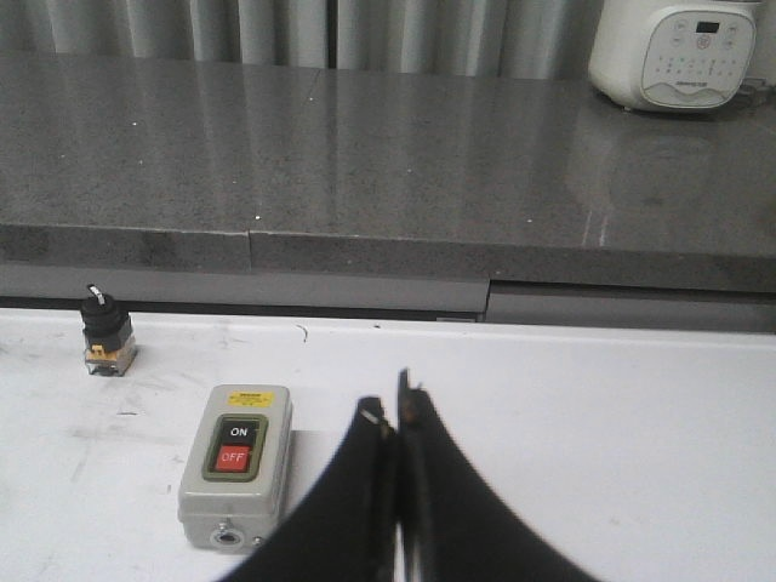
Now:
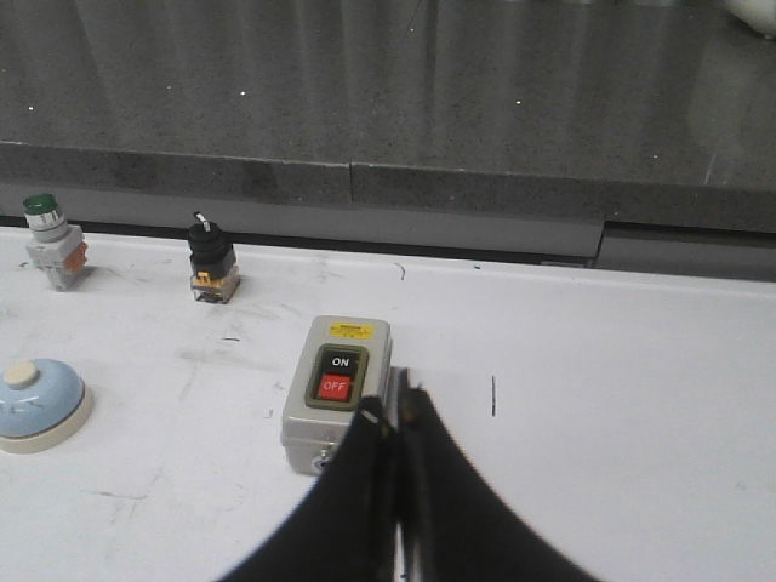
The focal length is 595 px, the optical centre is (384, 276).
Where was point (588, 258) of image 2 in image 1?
[478, 313]
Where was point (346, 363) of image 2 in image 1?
[244, 432]
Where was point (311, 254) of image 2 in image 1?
[212, 319]
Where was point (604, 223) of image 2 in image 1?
[489, 281]
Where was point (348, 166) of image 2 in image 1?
[247, 234]
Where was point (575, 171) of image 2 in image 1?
[460, 235]
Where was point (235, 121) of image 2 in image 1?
[133, 191]
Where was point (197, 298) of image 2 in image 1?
[91, 372]
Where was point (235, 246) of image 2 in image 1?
[132, 315]
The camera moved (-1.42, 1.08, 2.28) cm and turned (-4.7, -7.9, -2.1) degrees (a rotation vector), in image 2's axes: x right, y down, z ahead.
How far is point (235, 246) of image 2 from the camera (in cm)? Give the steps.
Match in image 1: (132, 315)
Lens distortion: small
Corrected for the turn = (132, 315) rotated by (4.7, 7.9, 2.1) degrees = (224, 258)
Disparity in y = 258 - 246 = 12 px
Pixels from centre = 258 - 276 = -18 px
Depth = (focal length × move down - pixels from centre × move ahead) / disparity = (595 × 1.08 - (-18) × 2.28) / 12 = (642.6 - (-41.04)) / 12 = 683.64 / 12 = 57.0 cm
